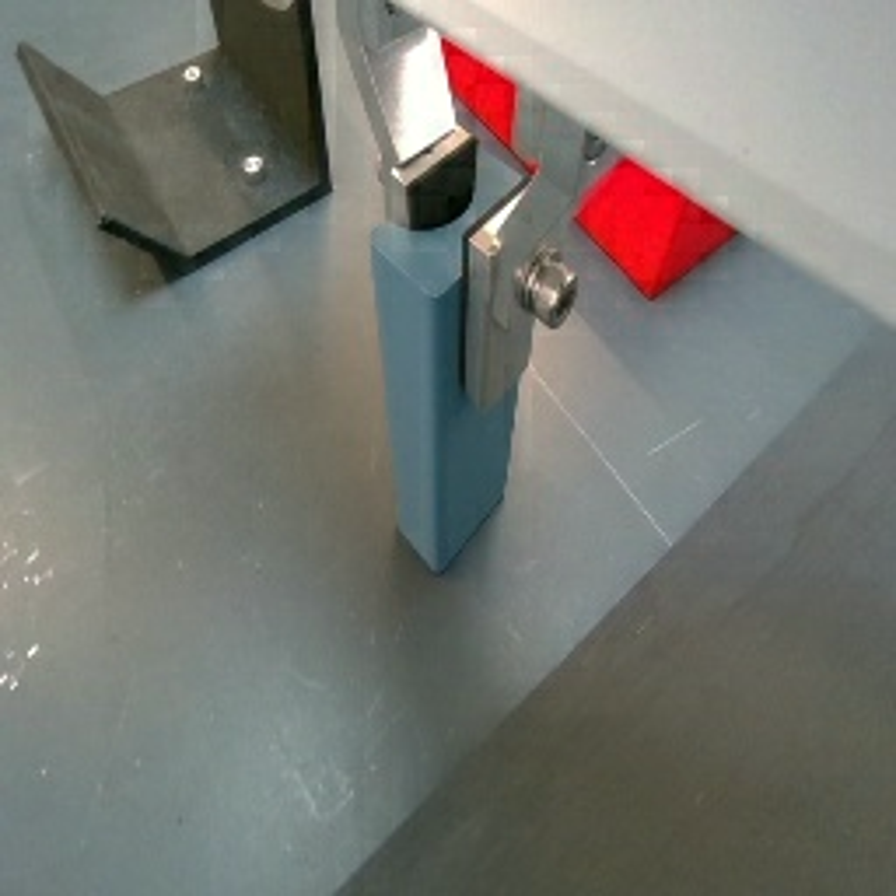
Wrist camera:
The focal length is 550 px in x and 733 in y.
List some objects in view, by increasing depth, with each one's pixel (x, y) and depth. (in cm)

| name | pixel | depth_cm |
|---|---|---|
| red block | [645, 225] | 24.5 |
| black metal bracket | [187, 162] | 28.1 |

